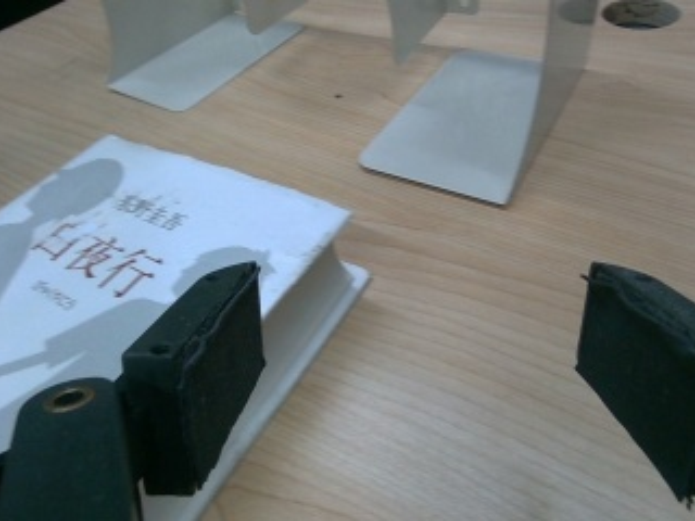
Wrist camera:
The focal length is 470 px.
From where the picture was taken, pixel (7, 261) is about 186 millimetres away.
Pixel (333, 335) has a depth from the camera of 188 millimetres.
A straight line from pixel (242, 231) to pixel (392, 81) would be 182 millimetres long.
